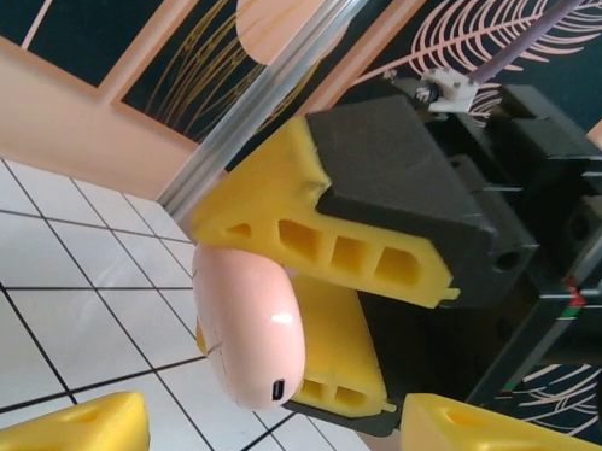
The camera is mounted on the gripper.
From the lens, point (308, 339) is about 6 in away.
The distance between the lens and the pale pink charging case at (246, 326) is 4 in.
The distance from the camera to point (0, 205) is 17 in.
The range from the camera to point (361, 68) is 31 in.
Comparing how far point (185, 41) and point (239, 106) are from the camera, the farther is point (239, 106).
